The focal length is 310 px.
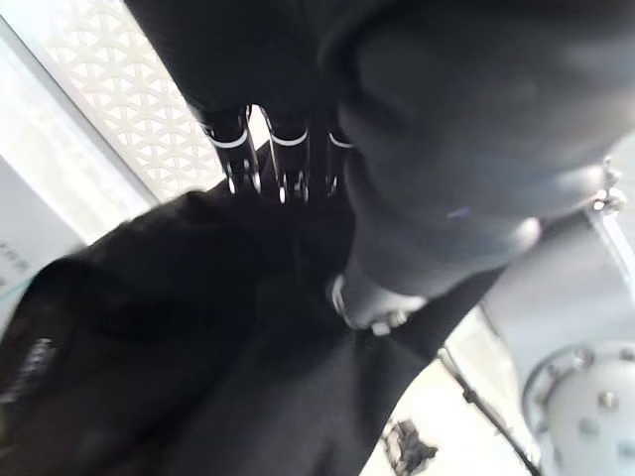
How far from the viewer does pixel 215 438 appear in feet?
0.386

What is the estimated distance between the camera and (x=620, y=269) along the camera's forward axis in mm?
147

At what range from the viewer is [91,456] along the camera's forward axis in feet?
0.352

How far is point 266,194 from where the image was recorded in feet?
0.446

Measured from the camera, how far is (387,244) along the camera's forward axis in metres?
0.082

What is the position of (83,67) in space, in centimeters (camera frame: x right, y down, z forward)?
(-16.3, -12.7, 21.2)

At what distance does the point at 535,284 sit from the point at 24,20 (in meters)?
0.339

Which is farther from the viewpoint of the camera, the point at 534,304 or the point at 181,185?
the point at 181,185

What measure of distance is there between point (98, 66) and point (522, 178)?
0.273 meters

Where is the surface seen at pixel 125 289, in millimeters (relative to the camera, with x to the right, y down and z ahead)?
(-79, 14, 124)

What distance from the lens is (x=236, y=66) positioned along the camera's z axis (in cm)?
7.4

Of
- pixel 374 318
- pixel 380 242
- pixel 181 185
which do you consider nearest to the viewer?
pixel 380 242

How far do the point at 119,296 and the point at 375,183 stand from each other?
4.39 inches

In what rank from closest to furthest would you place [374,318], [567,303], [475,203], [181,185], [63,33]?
[475,203] < [374,318] < [567,303] < [63,33] < [181,185]

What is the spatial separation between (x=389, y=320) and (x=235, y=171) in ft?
0.268

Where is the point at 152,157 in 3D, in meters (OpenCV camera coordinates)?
(-0.137, -0.078, 0.249)

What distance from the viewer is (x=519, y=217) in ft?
0.211

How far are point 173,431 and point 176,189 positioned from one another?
0.207 m

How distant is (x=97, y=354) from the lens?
0.385 ft

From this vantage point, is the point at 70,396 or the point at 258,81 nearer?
the point at 258,81

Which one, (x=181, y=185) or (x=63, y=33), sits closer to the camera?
(x=63, y=33)

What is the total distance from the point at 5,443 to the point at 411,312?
0.460 feet

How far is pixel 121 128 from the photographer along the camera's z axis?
23.3 cm
